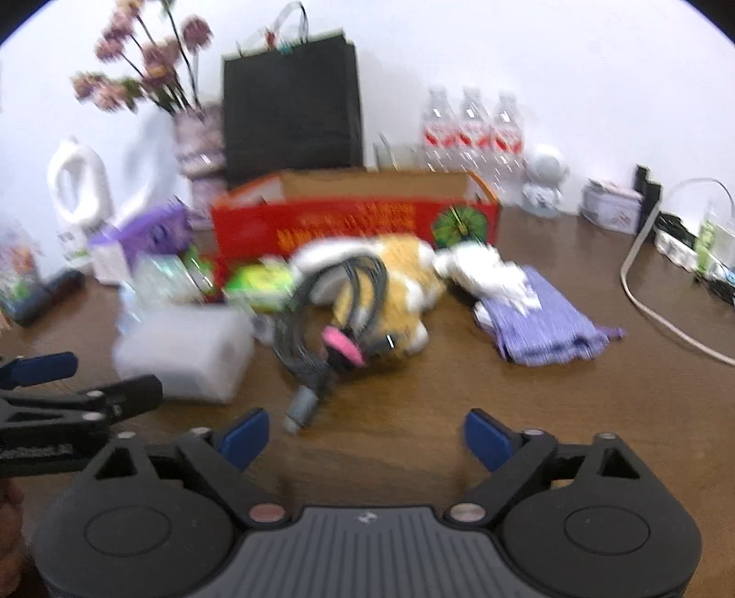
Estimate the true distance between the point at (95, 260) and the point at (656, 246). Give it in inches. 34.3in
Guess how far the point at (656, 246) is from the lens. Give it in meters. 0.418m
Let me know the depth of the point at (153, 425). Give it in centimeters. 17.7cm
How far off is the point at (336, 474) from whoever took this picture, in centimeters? 15.3cm
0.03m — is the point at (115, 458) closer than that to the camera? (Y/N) N
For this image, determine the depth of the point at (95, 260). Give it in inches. 13.7in
